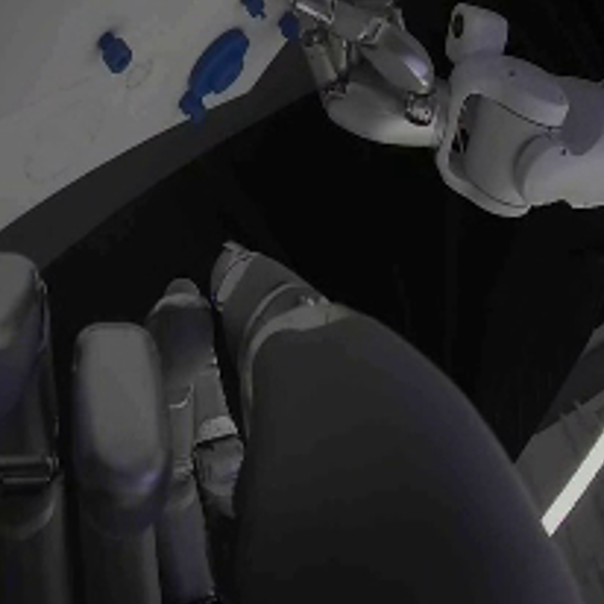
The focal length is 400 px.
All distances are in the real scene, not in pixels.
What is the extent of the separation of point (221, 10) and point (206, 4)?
0.077 ft

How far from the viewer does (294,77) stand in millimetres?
611

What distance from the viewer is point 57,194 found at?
27.2cm

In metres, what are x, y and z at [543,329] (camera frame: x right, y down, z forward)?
(0.736, 0.051, 1.078)

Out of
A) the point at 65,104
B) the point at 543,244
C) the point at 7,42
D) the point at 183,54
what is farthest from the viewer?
the point at 543,244

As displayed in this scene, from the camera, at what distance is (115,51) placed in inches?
6.63

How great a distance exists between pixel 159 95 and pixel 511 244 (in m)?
0.973

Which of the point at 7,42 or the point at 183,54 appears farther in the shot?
the point at 183,54

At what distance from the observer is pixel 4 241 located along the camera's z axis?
0.241 m

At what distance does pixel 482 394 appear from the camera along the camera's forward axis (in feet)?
3.509

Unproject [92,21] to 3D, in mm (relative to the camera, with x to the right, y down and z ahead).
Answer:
(-93, -105, 151)

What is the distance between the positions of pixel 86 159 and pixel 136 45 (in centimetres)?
10.8

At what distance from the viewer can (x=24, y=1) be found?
0.111 metres

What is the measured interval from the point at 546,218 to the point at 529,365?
356 millimetres

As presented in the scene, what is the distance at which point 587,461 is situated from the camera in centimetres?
140.9

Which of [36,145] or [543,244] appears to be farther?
[543,244]

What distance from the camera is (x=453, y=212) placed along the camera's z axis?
0.954m

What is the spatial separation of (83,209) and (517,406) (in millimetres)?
1218

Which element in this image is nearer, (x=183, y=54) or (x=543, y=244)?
(x=183, y=54)

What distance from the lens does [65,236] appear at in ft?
1.118

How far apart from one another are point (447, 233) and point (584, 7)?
72.4 centimetres

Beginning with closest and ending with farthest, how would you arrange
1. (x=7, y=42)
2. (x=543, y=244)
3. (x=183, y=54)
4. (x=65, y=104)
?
(x=7, y=42), (x=65, y=104), (x=183, y=54), (x=543, y=244)

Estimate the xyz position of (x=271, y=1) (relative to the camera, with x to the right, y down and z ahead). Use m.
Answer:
(-0.025, -0.208, 0.309)
